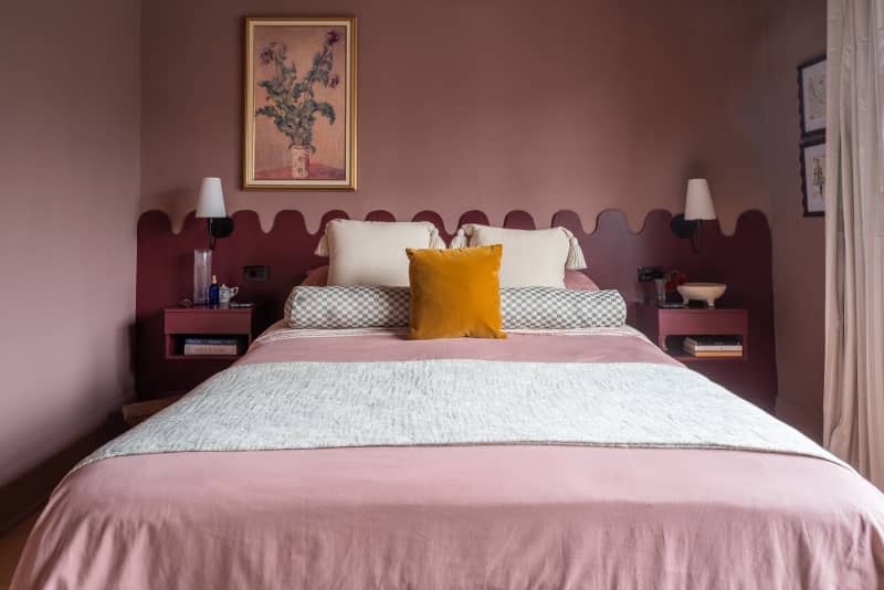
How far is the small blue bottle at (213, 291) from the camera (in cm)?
327.9
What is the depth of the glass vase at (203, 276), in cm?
328.3
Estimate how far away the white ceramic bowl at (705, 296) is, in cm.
315.0
